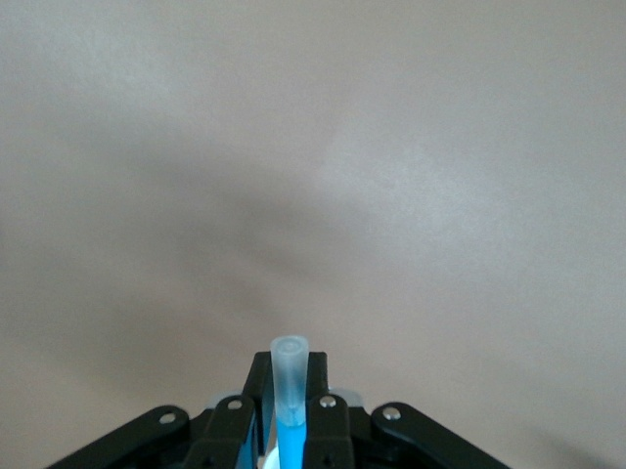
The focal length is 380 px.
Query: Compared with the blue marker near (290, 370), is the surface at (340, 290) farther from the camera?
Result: Yes.
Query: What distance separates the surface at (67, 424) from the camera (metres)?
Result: About 0.479 metres.
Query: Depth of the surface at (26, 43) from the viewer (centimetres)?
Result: About 42.8 centimetres.
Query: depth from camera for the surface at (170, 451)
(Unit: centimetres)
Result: About 10.4 centimetres.
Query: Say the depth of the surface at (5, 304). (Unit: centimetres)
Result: About 46.8 centimetres.
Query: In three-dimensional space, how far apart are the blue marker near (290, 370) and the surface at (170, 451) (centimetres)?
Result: About 5.6 centimetres.
